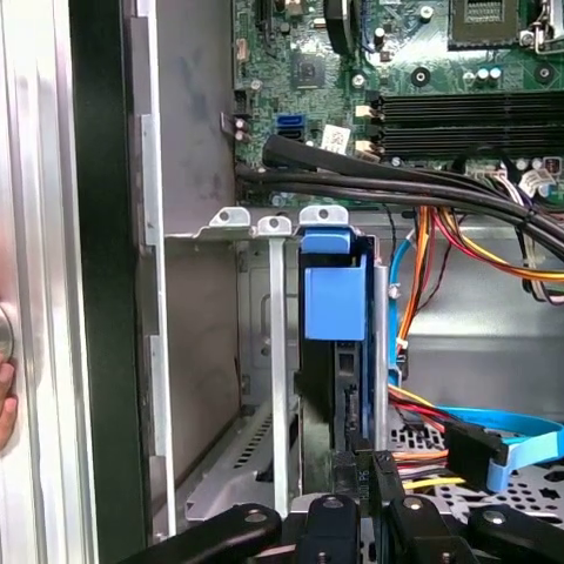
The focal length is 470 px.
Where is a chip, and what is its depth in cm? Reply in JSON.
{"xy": [483, 24], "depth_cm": 28.2}
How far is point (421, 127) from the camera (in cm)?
29.1
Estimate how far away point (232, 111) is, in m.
0.30
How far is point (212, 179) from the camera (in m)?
0.28
